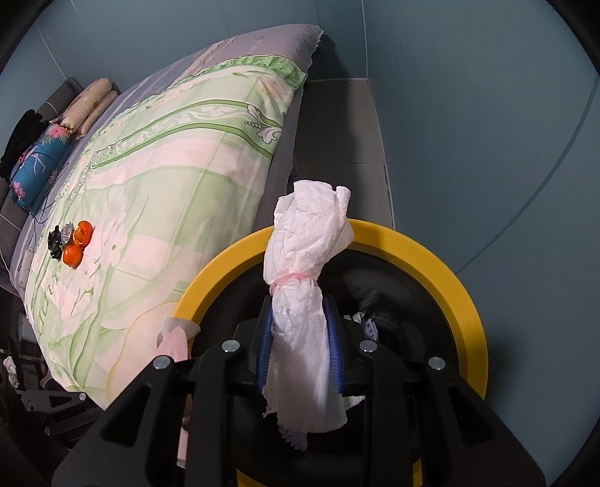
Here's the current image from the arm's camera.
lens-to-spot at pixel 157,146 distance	0.361 metres
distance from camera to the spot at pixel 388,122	0.767 metres
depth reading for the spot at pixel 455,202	0.285 metres
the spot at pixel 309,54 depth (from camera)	0.782 metres
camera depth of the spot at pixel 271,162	0.406 metres
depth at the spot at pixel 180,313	0.181 metres
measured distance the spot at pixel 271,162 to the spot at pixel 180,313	0.314 metres
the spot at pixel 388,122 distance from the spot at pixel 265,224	0.717 metres
